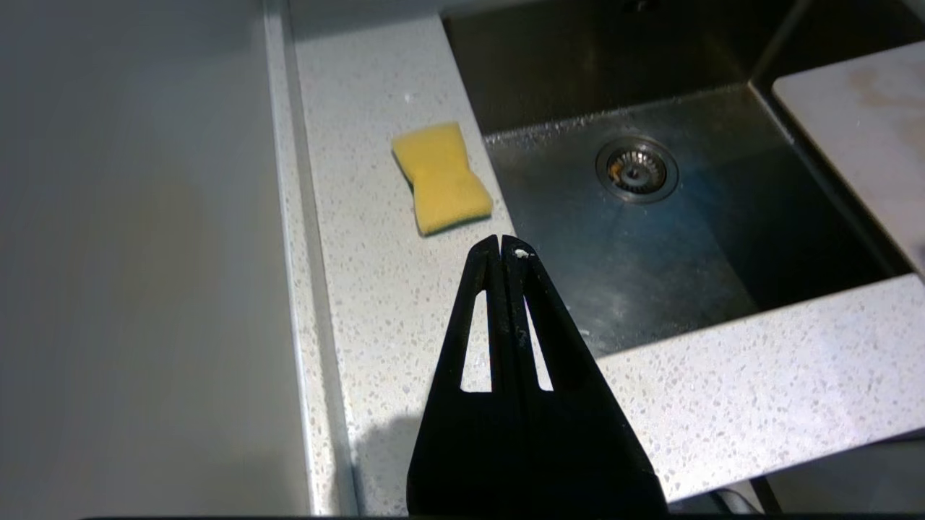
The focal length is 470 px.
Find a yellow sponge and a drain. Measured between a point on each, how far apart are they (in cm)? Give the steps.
Yellow sponge: pixel (451, 196), depth ≈ 40.1 cm
Drain: pixel (637, 168), depth ≈ 68.2 cm
Difference in the image plane ≈ 27.6 cm
Depth difference = 68.2 - 40.1 = 28.1 cm
Straight-line distance = √(difference in the image plane² + depth difference²) = √(27.6² + 28.1²) = 39.4 cm
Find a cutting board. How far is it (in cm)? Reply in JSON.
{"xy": [853, 100], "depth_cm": 43.4}
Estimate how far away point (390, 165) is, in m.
0.446
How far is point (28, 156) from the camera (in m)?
0.222
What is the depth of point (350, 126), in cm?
46.5
